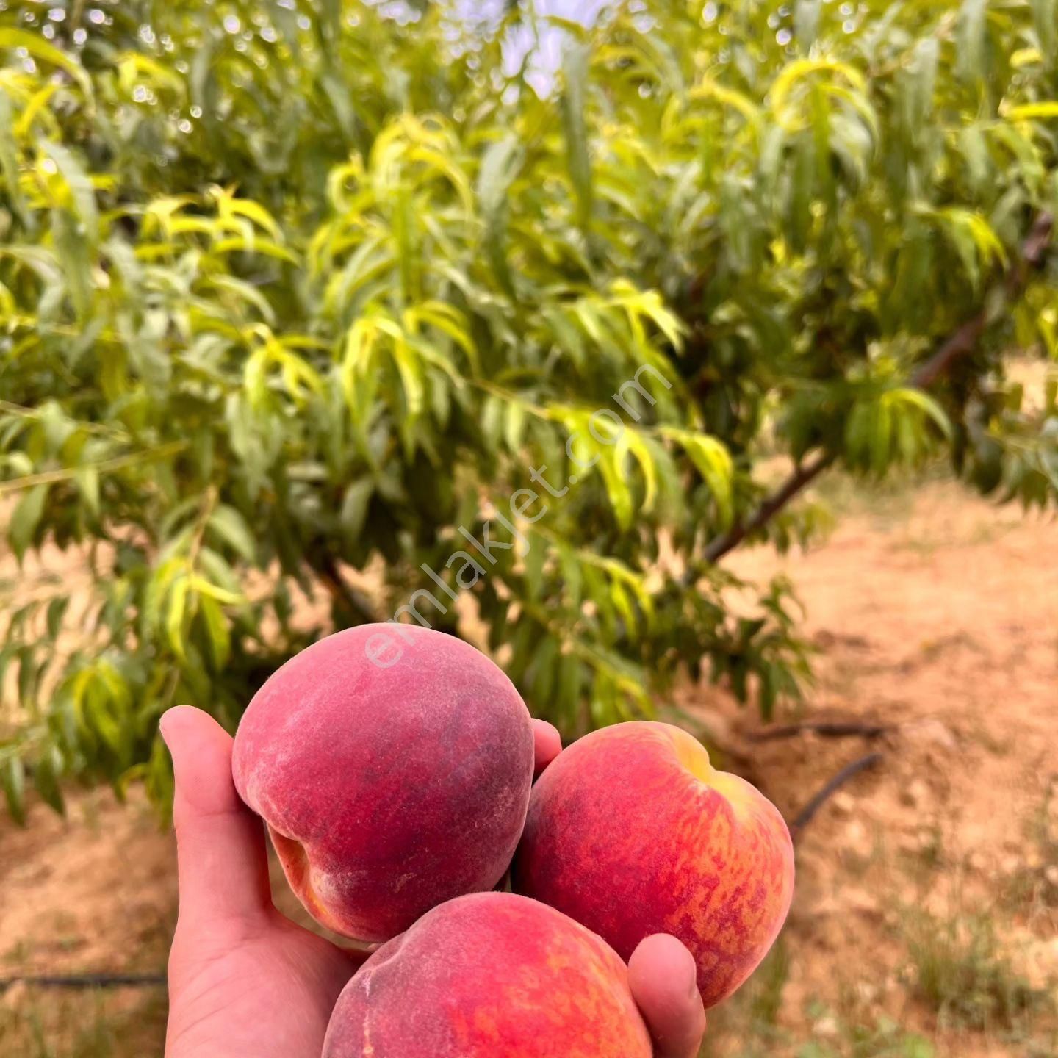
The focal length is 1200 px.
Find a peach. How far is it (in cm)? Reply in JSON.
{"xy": [387, 774], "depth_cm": 28.1}
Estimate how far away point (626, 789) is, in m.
0.29
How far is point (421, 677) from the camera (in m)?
0.29
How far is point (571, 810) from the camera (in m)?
0.30
